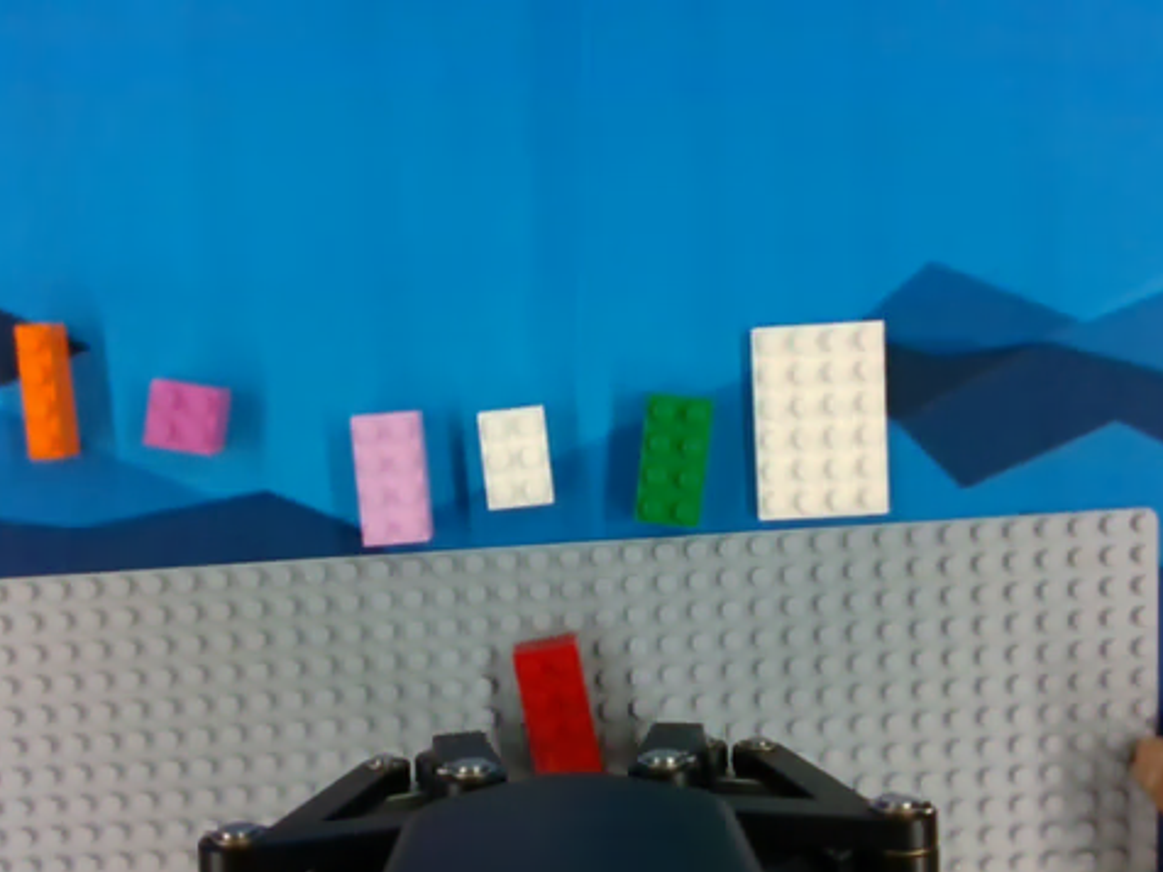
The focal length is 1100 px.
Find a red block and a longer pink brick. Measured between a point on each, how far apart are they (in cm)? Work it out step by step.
Red block: pixel (565, 748), depth ≈ 27.6 cm
Longer pink brick: pixel (387, 436), depth ≈ 26.8 cm
Difference in the image plane ≈ 8.9 cm
Depth difference = 27.6 − 26.8 = 0.8 cm
Straight-line distance = √(difference in the image plane² + depth difference²) = √(8.9² + 0.8²) = 8.9 cm
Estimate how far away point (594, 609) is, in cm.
28.1
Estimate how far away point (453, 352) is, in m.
0.28
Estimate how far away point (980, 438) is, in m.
0.28
